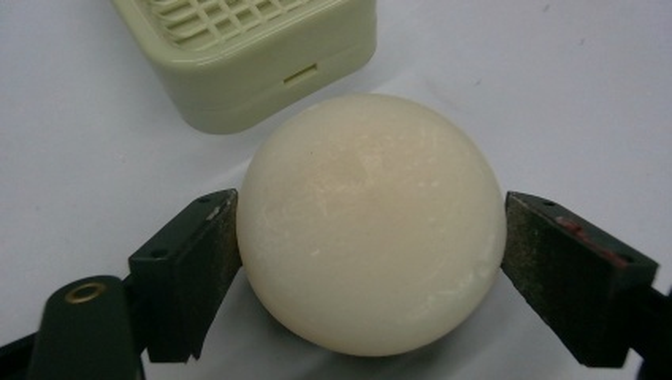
1. How far away from the viewer does the round soap @ 373,227 sit?
72 millimeters
2. Using depth, how far is the surface at 610,257 from the slatted dish @ 255,54?
102 millimeters
3. which one is more distant the surface at 284,184 or the surface at 48,214
the surface at 48,214
4. What's the z-distance of the surface at 610,257 from the camera?
61 millimeters
5. Give the depth of the slatted dish @ 255,54 relative to the camera.
106 millimeters
6. The surface at 596,319 closer than the surface at 666,184? True or false?
true
